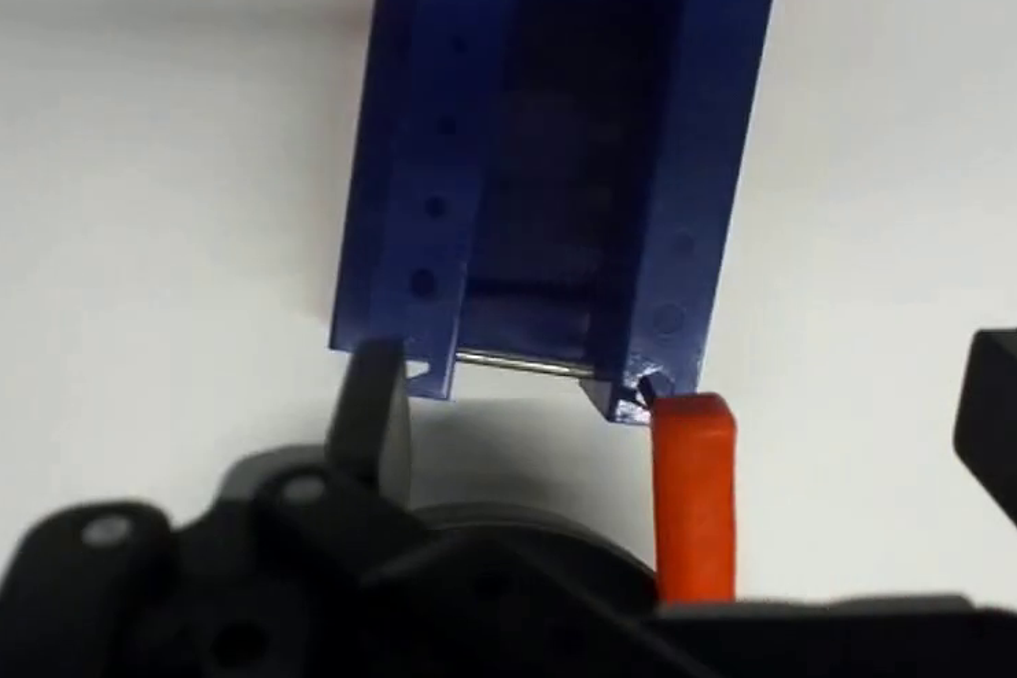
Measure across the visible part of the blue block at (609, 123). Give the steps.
Real size ≈ 11.5 cm
Edge pixels: (362, 90), (746, 142)
Size in pixels = √((746 − 362)² + (142 − 90)²) = 388 px
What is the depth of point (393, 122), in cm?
29.2
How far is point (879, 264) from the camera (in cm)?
39.4
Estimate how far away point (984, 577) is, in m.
0.417
